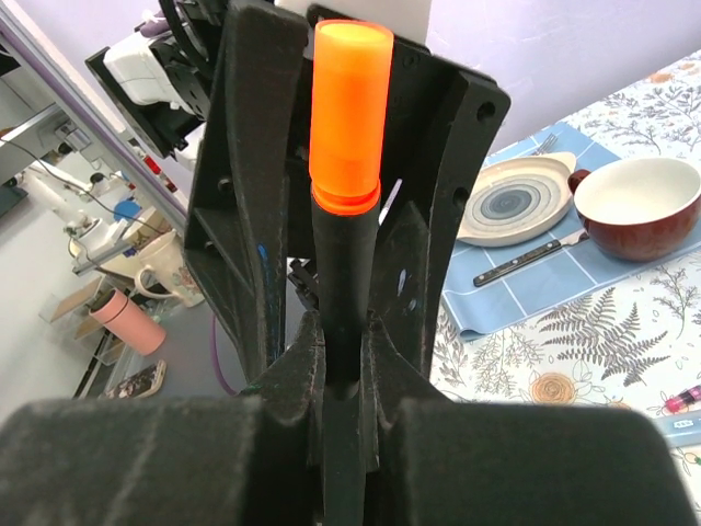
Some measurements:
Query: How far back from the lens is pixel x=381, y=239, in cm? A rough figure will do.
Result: That's 19 centimetres.
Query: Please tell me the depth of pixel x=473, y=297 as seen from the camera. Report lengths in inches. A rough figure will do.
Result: Looks like 21 inches.
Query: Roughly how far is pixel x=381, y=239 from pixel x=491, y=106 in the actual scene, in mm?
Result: I get 68 millimetres.
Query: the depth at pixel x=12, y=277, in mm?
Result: Roughly 2266 millimetres from the viewpoint.
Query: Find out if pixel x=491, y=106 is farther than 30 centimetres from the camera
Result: no
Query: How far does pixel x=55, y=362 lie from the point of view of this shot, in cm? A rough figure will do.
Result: Roughly 228 centimetres from the viewpoint.
